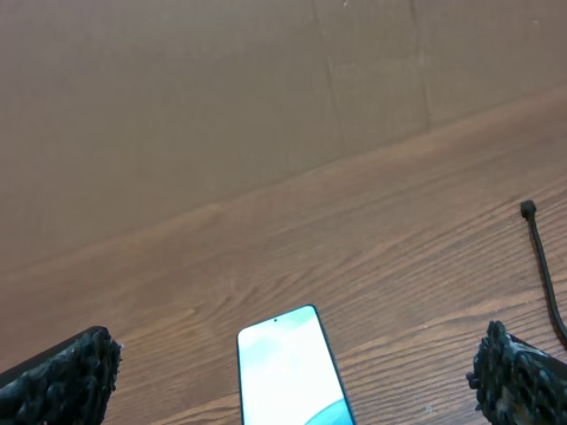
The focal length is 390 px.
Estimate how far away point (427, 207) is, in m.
0.446
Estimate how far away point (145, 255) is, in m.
0.542
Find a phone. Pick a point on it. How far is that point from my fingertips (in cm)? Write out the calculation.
Where the fingertips would meet: at (298, 349), depth ≈ 9.5 cm
Phone: at (292, 385), depth ≈ 28.1 cm
Forward = object depth − fingertip depth = 28.1 − 9.5 = 18.6 cm
Right of the fingertips ≈ -0.6 cm
Down from the fingertips ≈ 9.3 cm
Total distance = √(forward² + right² + down²) = √(18.6² + (-0.6)² + 9.3²) = 20.8 cm
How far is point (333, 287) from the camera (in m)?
0.372
